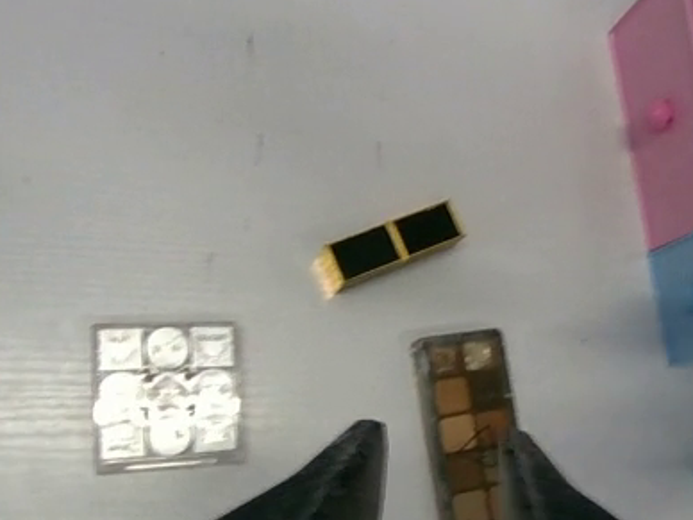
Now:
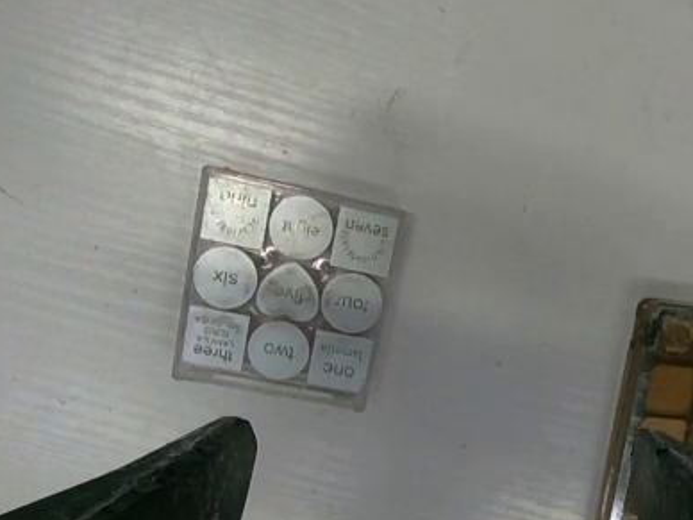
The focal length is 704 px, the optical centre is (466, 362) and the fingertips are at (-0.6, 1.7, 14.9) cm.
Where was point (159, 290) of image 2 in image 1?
[75, 416]
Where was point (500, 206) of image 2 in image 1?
[298, 305]
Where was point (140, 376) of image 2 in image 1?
[69, 481]
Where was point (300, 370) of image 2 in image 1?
[189, 444]
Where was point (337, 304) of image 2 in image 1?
[204, 392]
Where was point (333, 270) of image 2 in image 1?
[195, 370]
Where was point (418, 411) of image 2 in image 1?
[283, 455]
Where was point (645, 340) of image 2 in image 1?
[422, 367]
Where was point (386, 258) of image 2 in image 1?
[230, 353]
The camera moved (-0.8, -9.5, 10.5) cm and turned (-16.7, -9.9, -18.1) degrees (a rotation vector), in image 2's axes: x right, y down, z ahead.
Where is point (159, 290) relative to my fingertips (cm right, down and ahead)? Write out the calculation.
Same point in image 1: (75, 416)
Lens distortion: small
Corrected for the turn = (75, 416) rotated by (16.7, 9.9, 18.1) degrees = (242, 112)
Parallax in y = 112 - 290 = -178 px
Pixels from centre = 112 - 362 = -250 px
Depth = (focal length · move down - pixels from centre · move ahead) / parallax = (704 · (-9.5) - (-250) · 10.5) / (-178) = (-6688 - (-2625)) / (-178) = -4063 / (-178) = 22.8 cm
Right of the camera = (x - centre x) · depth / focal length = (159 - 466) · 22.8 / 704 = -9.9 cm
Down from the camera = (y - centre y) · depth / focal length = (290 - 362) · 22.8 / 704 = -2.3 cm
From the fingertips = (right, down, depth) - fingertips = (-9.9, -2.3, 22.8) - (-0.6, 1.7, 14.9) = (-9.3, -4.0, 7.9) cm
Between the fingers? no
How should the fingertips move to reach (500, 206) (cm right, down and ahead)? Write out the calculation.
Same point in image 1: (298, 305)
Lens distortion: small
Corrected for the turn = (298, 305) rotated by (16.7, 9.9, 18.1) degrees = (474, 60)
Parallax in y = 60 - 206 = -146 px
Pixels from centre = 60 - 362 = -302 px
Depth = (focal length · move down - pixels from centre · move ahead) / parallax = (704 · (-9.5) - (-302) · 10.5) / (-146) = (-6688 - (-3171)) / (-146) = -3517 / (-146) = 24.1 cm
Right of the camera = (x - centre x) · depth / focal length = (500 - 466) · 24.1 / 704 = 1.2 cm
Down from the camera = (y - centre y) · depth / focal length = (206 - 362) · 24.1 / 704 = -5.3 cm
From the fingertips = (right, down, depth) - fingertips = (1.2, -5.3, 24.1) - (-0.6, 1.7, 14.9) = (1.8, -7.0, 9.2) cm
Between the fingers? no
